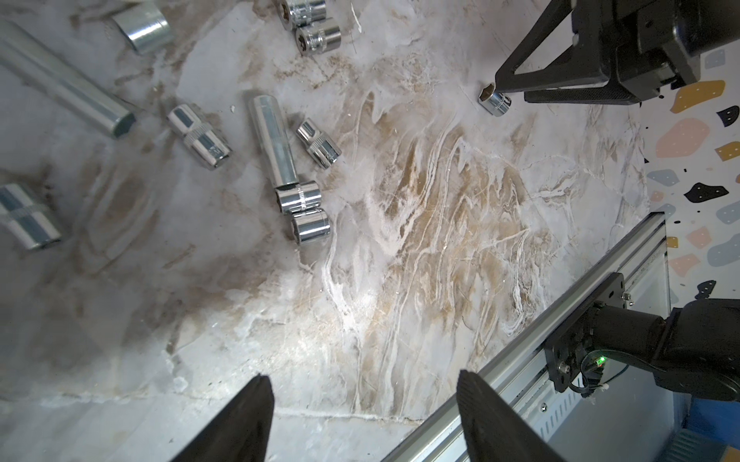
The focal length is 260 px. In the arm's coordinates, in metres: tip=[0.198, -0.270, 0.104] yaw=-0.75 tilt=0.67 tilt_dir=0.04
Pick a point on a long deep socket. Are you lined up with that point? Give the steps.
Long deep socket: at (274, 144)
Spot straight below the gripper: (300, 319)
Offset right in the picture ≈ -0.018 m
Offset up in the picture ≈ 0.102 m
Picture right, in the arm's axes = (cos(yaw), sin(yaw)) = (cos(-0.75), sin(-0.75)) = (0.732, -0.682)
Picture up, in the arm's axes = (-sin(yaw), cos(yaw)) = (0.682, 0.732)
Move = offset right · picture right + offset up · picture up = -0.018 · (0.732, -0.682) + 0.102 · (0.682, 0.732) = (0.056, 0.087) m
Target = tip + move = (0.198, -0.270) + (0.056, 0.087) = (0.254, -0.183) m
Distance to move = √(0.056² + 0.087²) = 0.103 m
Lined up (within 0.02 m)? 0.103 ≥ 0.02, so no
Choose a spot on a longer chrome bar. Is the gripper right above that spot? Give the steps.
Longer chrome bar: at (64, 79)
Spot straight below the gripper: (300, 319)
Offset right in the picture ≈ -0.102 m
Offset up in the picture ≈ 0.115 m
Picture right, in the arm's axes = (cos(yaw), sin(yaw)) = (cos(-0.75), sin(-0.75)) = (0.732, -0.682)
Picture up, in the arm's axes = (-sin(yaw), cos(yaw)) = (0.682, 0.732)
Move = offset right · picture right + offset up · picture up = -0.102 · (0.732, -0.682) + 0.115 · (0.682, 0.732) = (0.004, 0.154) m
Target = tip + move = (0.198, -0.270) + (0.004, 0.154) = (0.202, -0.116) m
Distance to move = √(0.004² + 0.154²) = 0.154 m
Lined up (within 0.02 m)? 0.154 ≥ 0.02, so no
